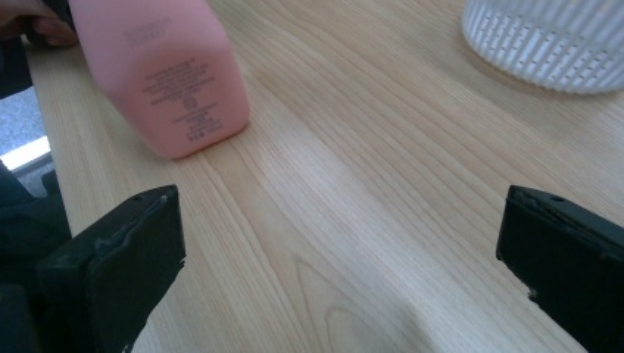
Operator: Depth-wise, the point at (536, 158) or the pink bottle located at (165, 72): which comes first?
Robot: the pink bottle located at (165, 72)
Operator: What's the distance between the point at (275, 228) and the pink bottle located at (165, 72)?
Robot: 9.8 centimeters
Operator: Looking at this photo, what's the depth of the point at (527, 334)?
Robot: 13.8 centimeters
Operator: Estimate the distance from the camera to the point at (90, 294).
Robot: 5.4 centimeters
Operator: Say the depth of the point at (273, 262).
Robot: 16.6 centimeters
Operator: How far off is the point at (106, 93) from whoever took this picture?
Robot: 15.5 centimeters
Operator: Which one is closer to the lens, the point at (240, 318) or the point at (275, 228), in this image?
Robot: the point at (240, 318)
